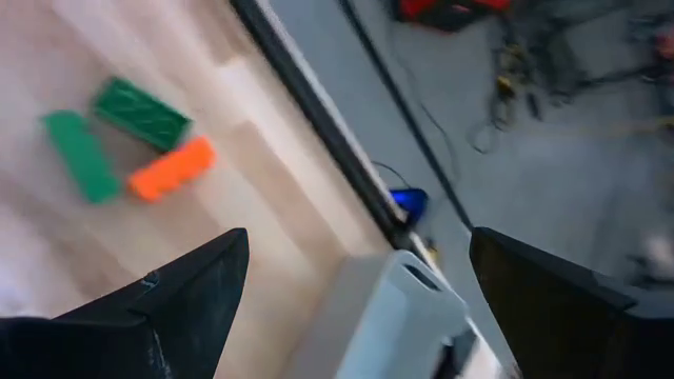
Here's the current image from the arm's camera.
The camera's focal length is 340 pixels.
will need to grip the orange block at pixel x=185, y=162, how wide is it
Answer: approx. 1.0 inches
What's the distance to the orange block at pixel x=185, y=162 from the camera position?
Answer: approx. 10.5 inches
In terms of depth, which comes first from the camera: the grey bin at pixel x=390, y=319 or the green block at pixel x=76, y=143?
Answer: the green block
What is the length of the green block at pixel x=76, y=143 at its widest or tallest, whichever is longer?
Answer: approx. 2.5 inches
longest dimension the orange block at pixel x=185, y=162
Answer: approx. 2.5 inches
